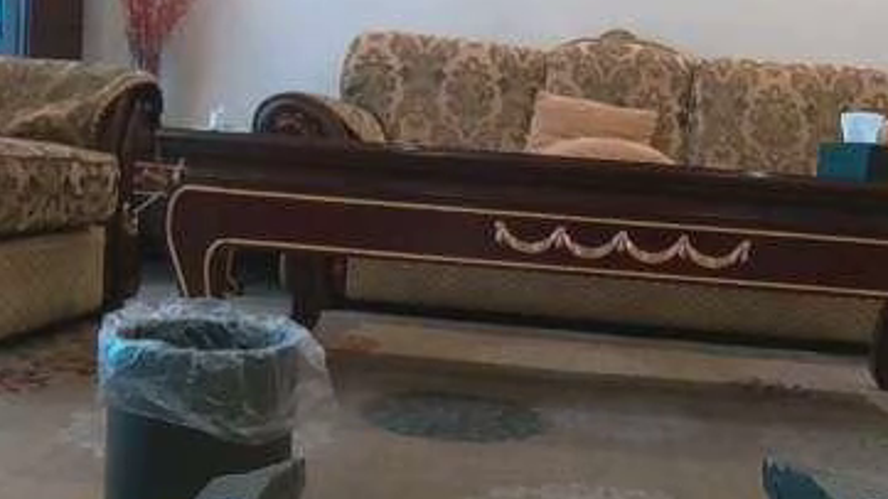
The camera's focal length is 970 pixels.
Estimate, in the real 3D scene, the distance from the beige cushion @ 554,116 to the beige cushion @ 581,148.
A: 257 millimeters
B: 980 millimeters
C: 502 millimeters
C
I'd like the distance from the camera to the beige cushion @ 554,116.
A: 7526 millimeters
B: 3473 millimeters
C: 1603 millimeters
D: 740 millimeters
B
